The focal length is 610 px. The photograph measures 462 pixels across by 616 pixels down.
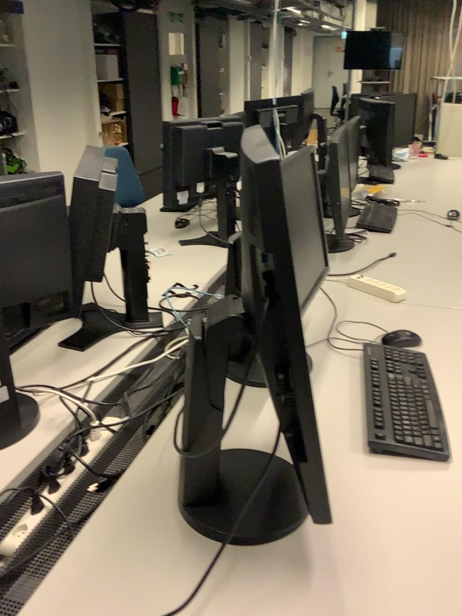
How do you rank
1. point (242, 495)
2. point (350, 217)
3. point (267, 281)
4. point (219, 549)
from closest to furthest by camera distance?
point (267, 281), point (219, 549), point (242, 495), point (350, 217)

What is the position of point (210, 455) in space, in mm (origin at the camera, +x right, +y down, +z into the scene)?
(-35, 255, 1057)

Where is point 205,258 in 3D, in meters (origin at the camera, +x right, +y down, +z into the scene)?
(-0.10, -0.20, 2.43)

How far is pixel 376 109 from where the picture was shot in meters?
3.81

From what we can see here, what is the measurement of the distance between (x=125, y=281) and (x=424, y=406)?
891 mm

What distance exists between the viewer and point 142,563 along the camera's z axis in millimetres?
973

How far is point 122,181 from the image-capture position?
5.63ft

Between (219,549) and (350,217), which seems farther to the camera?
(350,217)

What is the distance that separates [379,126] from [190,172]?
1873mm

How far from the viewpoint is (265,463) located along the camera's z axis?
1126 millimetres

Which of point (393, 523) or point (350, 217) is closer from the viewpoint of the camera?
point (393, 523)

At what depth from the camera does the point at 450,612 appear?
0.89 meters

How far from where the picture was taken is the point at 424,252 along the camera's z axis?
2499mm

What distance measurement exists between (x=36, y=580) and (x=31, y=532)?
91mm

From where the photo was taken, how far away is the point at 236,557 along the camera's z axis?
3.22 feet

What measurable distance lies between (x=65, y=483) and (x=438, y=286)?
1.46m

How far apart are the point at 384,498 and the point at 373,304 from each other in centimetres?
95

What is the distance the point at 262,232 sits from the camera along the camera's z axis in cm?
77

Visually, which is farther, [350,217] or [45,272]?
[350,217]

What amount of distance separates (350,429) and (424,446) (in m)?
0.16

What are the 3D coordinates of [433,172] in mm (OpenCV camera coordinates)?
(1359, -910, 4061)

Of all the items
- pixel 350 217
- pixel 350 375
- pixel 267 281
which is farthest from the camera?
pixel 350 217

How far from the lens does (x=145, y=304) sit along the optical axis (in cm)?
185
